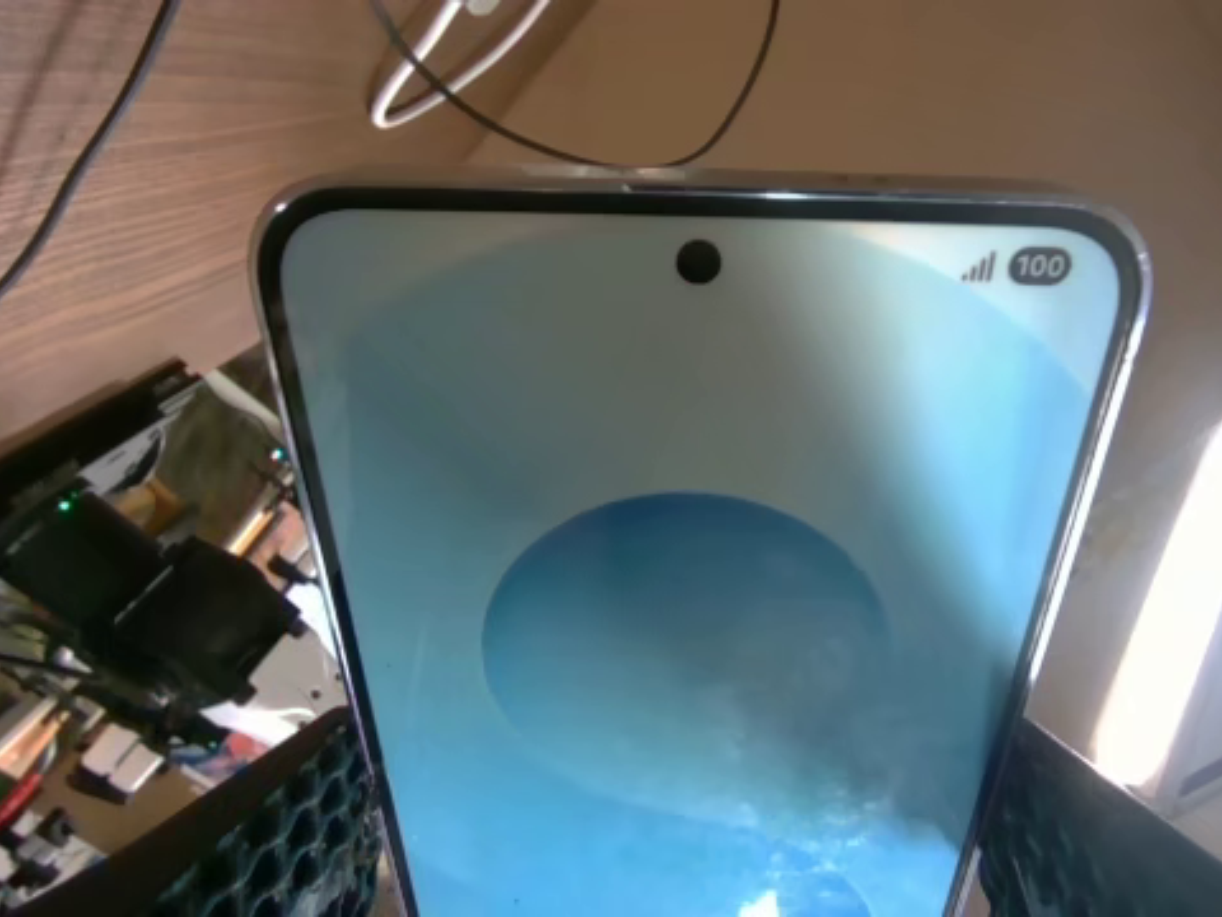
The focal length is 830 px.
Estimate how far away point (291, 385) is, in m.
0.070
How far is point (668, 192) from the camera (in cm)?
6.3
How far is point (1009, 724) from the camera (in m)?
0.085
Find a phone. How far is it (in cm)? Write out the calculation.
Pixel: (698, 416)
Opposite edges: (314, 545), (1073, 545)
Apparent size = 1073 - 314 = 759 px
Actual size ≈ 7.0 cm
Depth = focal length × actual size / apparent size = 830 × 7.0 / 759 = 7.7 cm
